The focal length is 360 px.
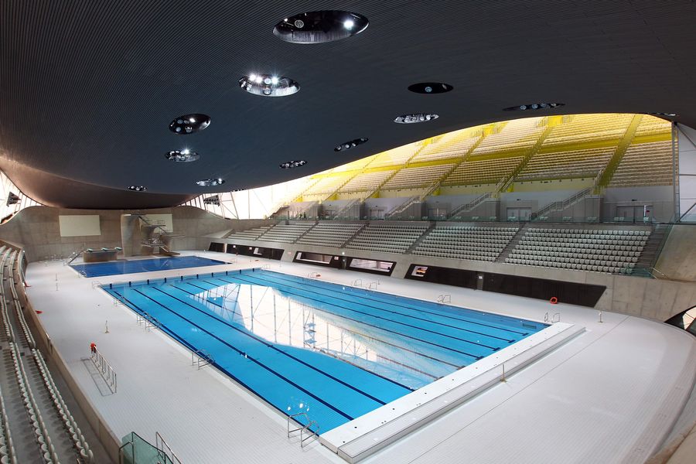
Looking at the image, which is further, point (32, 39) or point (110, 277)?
point (110, 277)

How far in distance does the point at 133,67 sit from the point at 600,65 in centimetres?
762

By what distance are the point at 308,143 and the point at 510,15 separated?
8.43 metres

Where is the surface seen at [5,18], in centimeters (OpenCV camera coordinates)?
(-362, -226, 381)

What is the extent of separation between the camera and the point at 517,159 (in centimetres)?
2195

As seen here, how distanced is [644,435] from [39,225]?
32.1 meters

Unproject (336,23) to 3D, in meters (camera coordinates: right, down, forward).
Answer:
(-0.16, -2.99, 5.18)

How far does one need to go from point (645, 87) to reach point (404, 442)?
774 centimetres

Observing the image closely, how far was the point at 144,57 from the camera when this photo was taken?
5.36 m

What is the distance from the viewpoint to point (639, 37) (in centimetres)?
488

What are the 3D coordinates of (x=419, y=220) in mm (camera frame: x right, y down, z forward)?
(4236, -664, 21375)

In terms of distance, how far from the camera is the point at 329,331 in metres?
10.3

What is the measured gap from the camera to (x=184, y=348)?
8.39 metres

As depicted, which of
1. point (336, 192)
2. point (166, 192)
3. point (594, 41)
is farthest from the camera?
point (336, 192)

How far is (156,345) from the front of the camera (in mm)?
8570

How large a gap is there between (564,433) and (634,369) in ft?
10.8

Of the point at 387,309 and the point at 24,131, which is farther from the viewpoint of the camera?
the point at 387,309

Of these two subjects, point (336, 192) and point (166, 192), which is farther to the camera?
point (336, 192)

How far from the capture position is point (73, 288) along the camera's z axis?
1518cm

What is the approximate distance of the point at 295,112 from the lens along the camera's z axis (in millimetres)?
8984

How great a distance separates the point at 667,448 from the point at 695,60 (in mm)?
5475

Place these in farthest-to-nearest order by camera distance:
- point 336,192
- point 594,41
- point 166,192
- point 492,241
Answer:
point 336,192 → point 166,192 → point 492,241 → point 594,41

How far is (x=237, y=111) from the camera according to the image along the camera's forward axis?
8531mm
